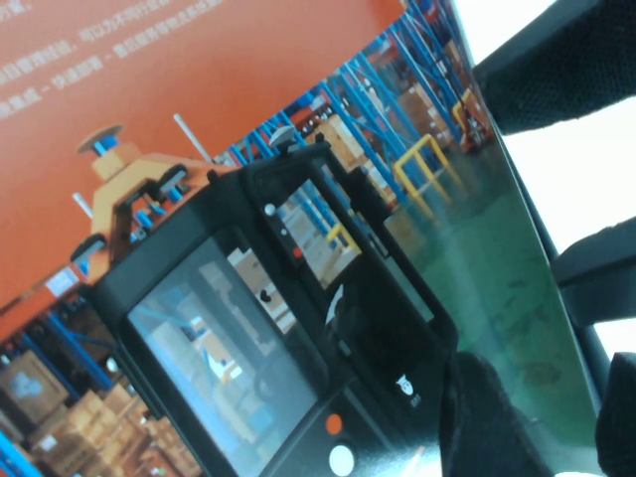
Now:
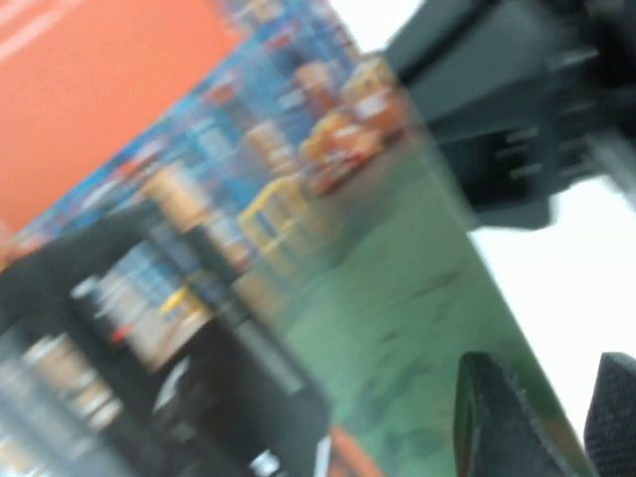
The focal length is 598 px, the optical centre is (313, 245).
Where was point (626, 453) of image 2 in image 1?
on the gripper
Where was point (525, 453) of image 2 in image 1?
on the gripper
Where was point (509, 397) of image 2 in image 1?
on the gripper
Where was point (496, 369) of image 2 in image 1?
on the gripper
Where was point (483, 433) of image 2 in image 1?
on the gripper
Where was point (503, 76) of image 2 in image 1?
out of view
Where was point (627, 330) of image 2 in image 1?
out of view
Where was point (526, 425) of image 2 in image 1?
on the gripper
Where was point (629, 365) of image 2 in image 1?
on the gripper
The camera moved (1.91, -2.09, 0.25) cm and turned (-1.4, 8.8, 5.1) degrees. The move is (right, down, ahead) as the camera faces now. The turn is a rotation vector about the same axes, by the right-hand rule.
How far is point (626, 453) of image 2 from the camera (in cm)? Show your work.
Match in image 1: it moves with the camera, so can't triangulate
Depth ≈ 10.2 cm
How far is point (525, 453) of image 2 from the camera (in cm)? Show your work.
Match in image 1: it moves with the camera, so can't triangulate
Depth ≈ 7.6 cm
